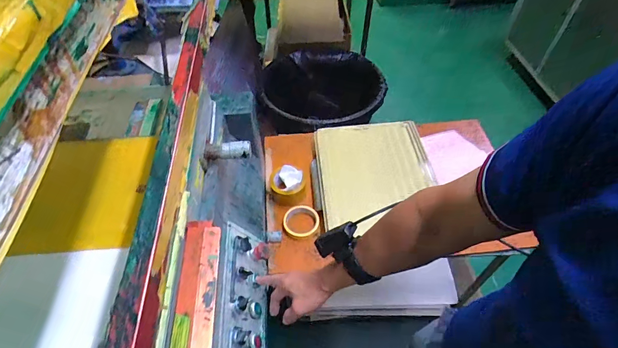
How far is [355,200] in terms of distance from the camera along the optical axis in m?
1.02

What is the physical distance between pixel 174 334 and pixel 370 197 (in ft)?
2.25

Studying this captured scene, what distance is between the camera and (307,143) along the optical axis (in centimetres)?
112.7

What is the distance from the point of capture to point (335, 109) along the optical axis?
1.84m

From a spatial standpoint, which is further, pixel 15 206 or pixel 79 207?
pixel 79 207

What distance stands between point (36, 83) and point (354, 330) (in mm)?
1313

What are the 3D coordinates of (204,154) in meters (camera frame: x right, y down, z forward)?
(-0.205, -0.039, 0.693)

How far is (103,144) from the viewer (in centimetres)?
64.9

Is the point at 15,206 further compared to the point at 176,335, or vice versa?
the point at 176,335

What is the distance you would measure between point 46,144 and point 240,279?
55.3 centimetres

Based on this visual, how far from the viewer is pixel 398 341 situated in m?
1.26

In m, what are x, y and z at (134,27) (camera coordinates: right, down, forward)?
(-0.623, -0.523, 1.255)

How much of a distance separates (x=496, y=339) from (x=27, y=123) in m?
0.63

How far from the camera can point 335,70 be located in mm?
1530

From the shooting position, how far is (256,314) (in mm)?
660

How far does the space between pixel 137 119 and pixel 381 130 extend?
67.2 cm

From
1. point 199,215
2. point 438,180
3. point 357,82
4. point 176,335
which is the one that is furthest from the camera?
point 357,82

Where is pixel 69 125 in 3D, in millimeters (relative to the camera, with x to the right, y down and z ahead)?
(-483, -97, 707)

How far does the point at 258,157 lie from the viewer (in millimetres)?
942

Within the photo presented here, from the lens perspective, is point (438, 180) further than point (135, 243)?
Yes

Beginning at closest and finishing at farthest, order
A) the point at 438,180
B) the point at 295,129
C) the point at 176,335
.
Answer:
the point at 176,335
the point at 438,180
the point at 295,129

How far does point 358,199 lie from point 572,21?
4.877 ft

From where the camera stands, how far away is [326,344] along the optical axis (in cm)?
127.7
